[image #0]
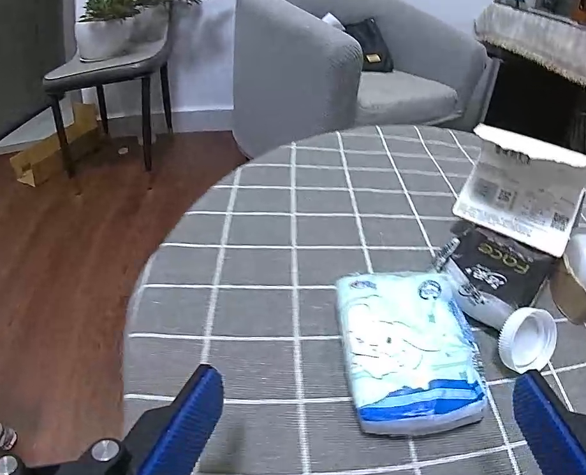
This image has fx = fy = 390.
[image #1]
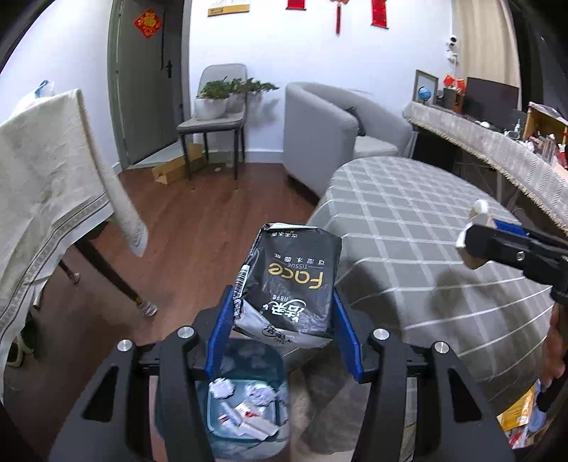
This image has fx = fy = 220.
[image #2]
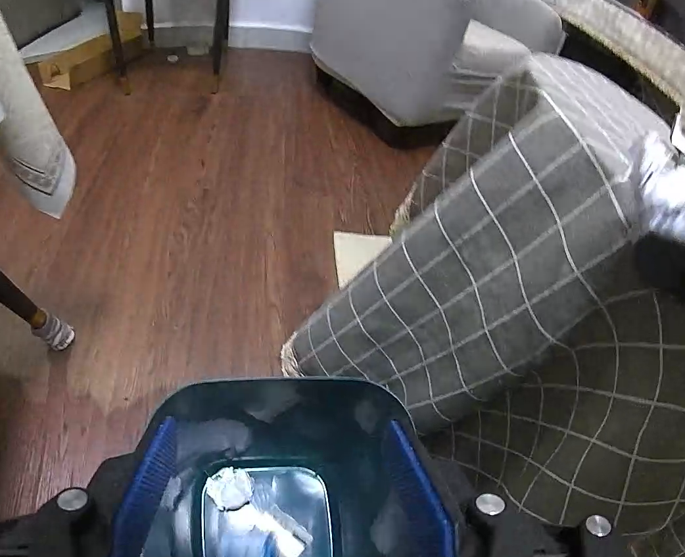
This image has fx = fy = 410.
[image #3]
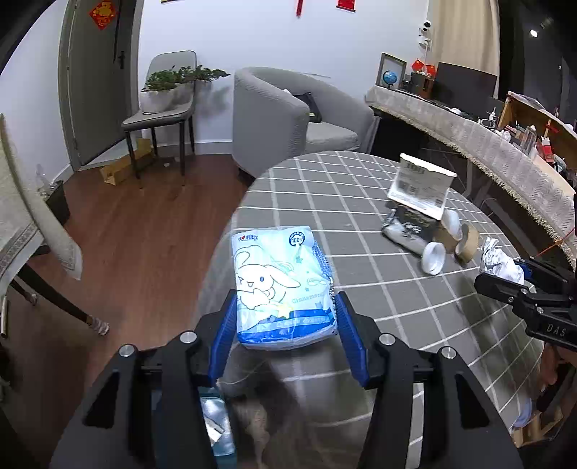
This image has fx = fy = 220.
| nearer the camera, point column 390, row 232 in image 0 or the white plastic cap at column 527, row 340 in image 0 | white plastic cap at column 527, row 340 in image 0 |
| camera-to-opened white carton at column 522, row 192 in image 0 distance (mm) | 212 |
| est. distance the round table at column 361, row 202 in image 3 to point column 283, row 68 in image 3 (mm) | 1463 |
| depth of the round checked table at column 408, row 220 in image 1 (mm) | 230 |
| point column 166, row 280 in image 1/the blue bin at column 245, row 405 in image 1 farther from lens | point column 166, row 280 in image 1 |
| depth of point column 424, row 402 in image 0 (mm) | 128 |
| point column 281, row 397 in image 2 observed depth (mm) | 353 |
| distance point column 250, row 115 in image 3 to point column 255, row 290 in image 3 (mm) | 1016 |
